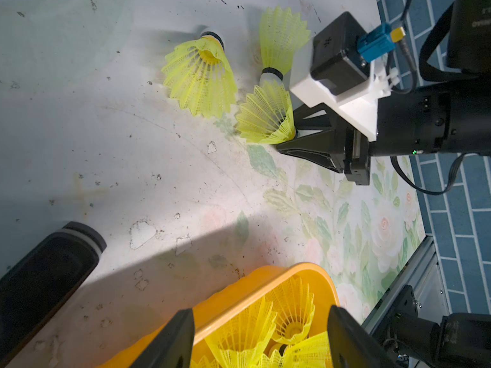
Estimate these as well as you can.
The lateral and vertical move bringing the gripper in line with the shuttlecock at x=198, y=72 is 0.059 m left and 0.089 m up.
For the fingertips to be even with the shuttlecock at x=198, y=72, the arm must advance 0.162 m.
